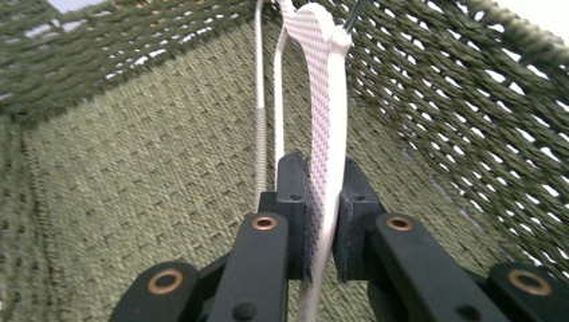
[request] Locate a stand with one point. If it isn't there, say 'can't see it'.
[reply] can't see it
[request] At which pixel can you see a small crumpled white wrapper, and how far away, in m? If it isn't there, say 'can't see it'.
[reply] can't see it
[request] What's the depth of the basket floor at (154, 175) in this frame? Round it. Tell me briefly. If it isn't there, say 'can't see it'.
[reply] Its depth is about 0.23 m.
